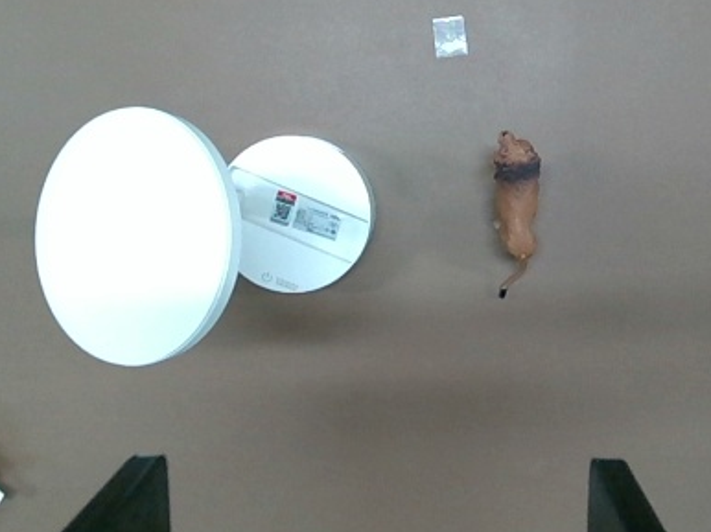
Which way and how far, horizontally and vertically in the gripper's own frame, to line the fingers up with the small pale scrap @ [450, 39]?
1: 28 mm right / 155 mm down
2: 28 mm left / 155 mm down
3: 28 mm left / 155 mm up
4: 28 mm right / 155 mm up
4: 28 mm right / 155 mm up
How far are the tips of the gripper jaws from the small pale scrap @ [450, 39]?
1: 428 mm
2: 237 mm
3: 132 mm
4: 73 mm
1: 428 mm
